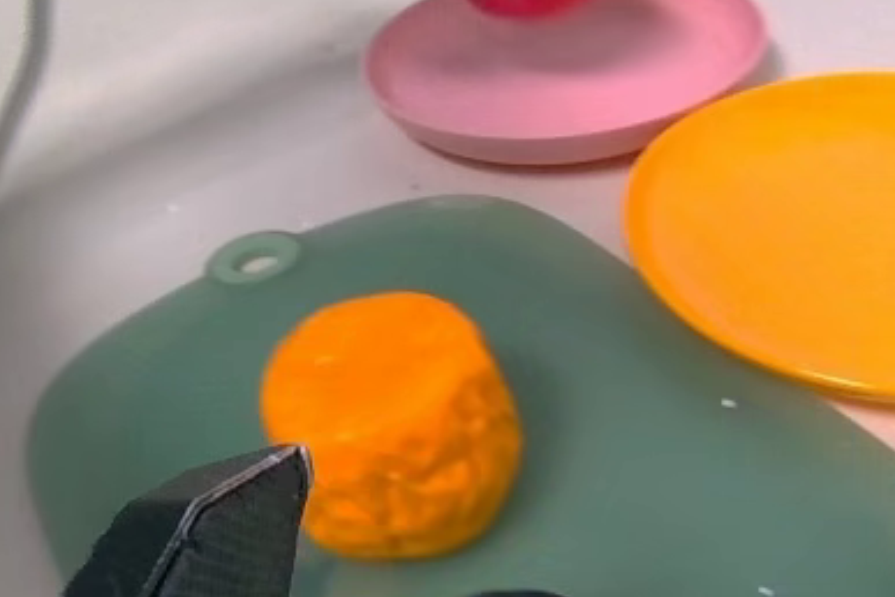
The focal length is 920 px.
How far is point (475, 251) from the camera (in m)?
0.36
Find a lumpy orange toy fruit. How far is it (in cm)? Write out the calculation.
Location: (387, 385)
Edges: (343, 301), (444, 552)
Apparent size = √((444 − 343)² + (552 − 301)²) = 271 px
Real size ≈ 7.2 cm
Depth = focal length × real size / apparent size = 920 × 7.2 / 271 = 24.4 cm
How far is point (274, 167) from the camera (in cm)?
42.9
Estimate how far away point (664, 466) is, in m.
0.27
